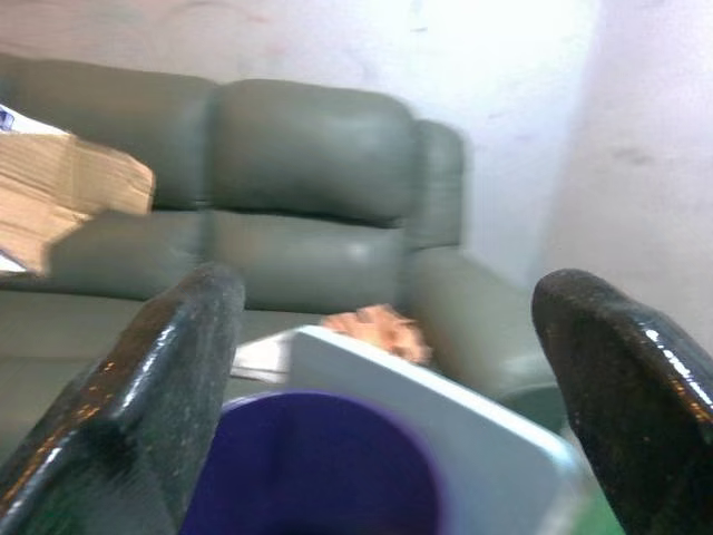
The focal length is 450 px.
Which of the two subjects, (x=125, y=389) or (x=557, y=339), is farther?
(x=557, y=339)

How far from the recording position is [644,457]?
0.215 feet

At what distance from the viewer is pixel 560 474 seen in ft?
1.429

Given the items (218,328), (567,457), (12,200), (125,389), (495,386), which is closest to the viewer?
(125,389)

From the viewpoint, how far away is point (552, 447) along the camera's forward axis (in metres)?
0.443

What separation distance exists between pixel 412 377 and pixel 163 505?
1.553ft

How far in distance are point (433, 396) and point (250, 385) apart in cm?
41.9

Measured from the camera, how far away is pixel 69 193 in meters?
0.275

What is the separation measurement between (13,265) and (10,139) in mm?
75

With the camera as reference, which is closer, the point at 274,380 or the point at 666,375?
the point at 666,375

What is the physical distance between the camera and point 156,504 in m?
0.064

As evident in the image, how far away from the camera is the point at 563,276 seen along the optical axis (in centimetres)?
9.4

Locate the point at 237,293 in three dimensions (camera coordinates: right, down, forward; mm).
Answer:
(-26, 6, 97)

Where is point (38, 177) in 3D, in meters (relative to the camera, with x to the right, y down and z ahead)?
(-0.188, -0.051, 0.264)

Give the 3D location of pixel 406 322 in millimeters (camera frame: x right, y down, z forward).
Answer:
(107, 129, 1004)

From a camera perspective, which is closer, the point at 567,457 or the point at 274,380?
the point at 567,457

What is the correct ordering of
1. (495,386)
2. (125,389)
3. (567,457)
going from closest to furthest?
1. (125,389)
2. (567,457)
3. (495,386)

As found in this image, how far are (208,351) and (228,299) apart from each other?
0.014 metres

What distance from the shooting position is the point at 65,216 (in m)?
0.272

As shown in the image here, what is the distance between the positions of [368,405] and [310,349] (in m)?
0.114

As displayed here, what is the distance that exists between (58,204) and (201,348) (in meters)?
0.253

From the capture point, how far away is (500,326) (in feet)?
2.796

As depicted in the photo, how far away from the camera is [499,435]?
466mm
